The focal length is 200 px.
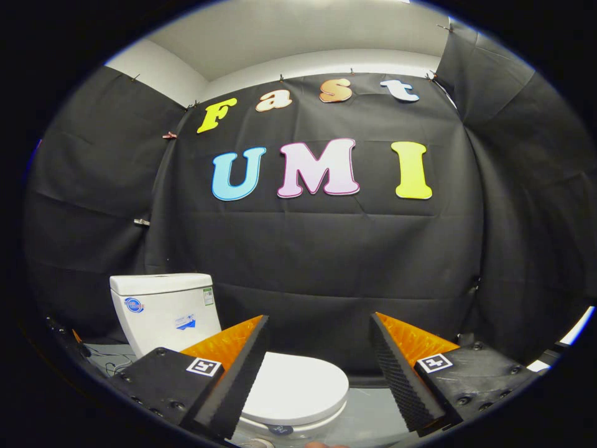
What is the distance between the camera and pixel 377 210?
783mm

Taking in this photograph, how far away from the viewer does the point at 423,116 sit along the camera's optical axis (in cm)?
82.5

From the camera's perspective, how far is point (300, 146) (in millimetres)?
957

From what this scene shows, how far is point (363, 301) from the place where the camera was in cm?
71.8

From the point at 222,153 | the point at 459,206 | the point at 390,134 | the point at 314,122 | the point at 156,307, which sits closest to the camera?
the point at 156,307

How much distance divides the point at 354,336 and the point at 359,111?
128.2cm

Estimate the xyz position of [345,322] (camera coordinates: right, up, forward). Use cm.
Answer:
(18.1, -45.4, 71.9)

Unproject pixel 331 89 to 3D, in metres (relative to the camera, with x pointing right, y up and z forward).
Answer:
(0.179, 1.012, 1.038)

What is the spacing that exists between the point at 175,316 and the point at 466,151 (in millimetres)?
1441

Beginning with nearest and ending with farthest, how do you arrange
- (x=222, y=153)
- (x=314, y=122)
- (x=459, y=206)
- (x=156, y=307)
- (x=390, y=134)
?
(x=156, y=307) → (x=459, y=206) → (x=390, y=134) → (x=314, y=122) → (x=222, y=153)

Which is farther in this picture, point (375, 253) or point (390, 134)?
point (390, 134)

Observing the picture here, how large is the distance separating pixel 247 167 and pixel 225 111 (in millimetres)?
737

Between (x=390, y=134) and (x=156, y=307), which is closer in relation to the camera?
(x=156, y=307)

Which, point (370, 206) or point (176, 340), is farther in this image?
point (370, 206)

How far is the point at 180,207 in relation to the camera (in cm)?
111.4

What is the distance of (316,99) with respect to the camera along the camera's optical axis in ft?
3.408

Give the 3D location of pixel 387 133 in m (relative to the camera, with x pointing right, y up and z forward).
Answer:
(0.426, 0.527, 0.855)

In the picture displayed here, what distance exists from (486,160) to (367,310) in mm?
1003

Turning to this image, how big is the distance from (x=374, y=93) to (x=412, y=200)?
84.0 centimetres

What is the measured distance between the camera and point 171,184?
1.217m

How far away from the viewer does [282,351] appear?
2.477 ft

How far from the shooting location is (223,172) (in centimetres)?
106.6

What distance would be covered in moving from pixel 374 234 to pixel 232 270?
0.656m
